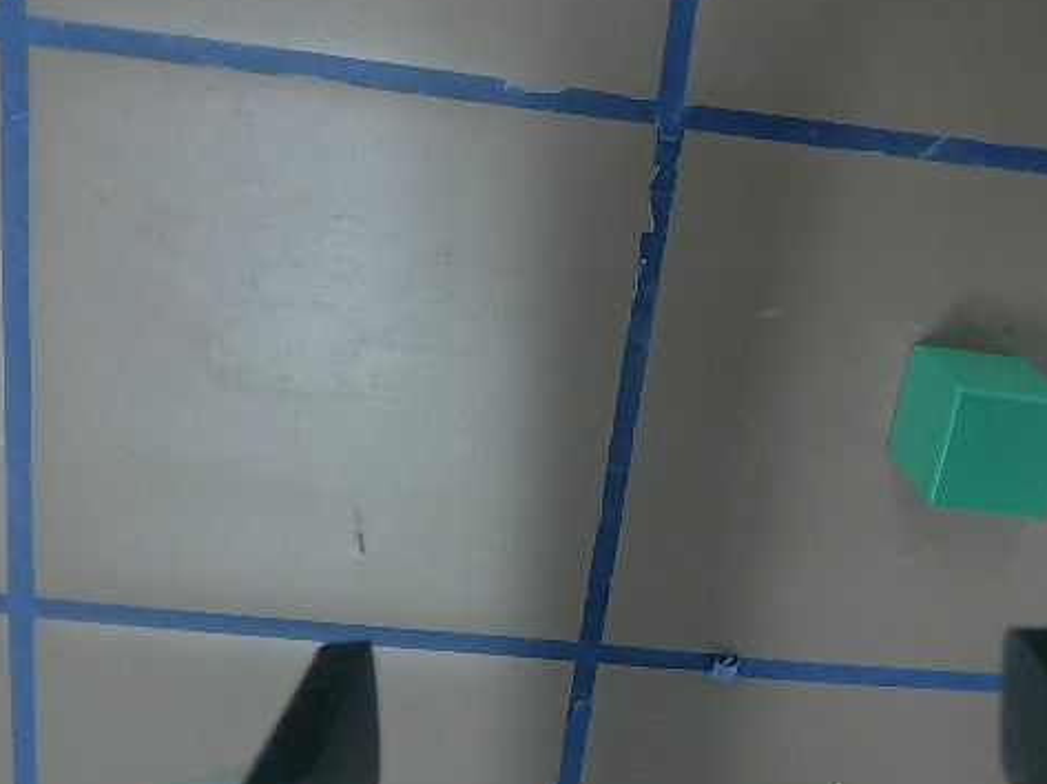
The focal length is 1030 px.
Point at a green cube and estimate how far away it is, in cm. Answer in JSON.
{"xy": [981, 439], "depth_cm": 38.1}
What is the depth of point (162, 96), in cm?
37.8
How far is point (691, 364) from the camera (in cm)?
42.0
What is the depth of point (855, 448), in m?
0.435
